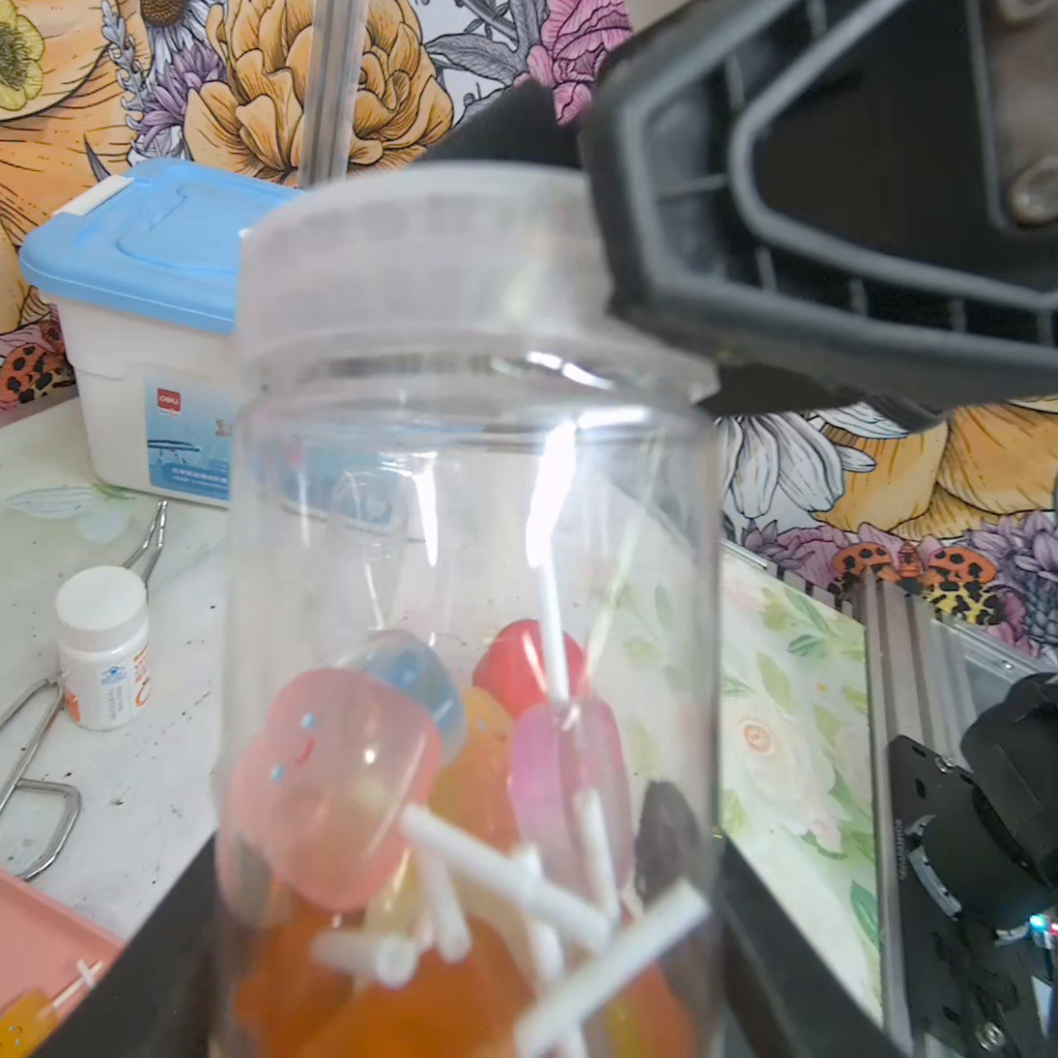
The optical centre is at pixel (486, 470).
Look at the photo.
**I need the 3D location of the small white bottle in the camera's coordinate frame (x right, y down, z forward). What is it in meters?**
(-0.191, 0.070, 0.336)

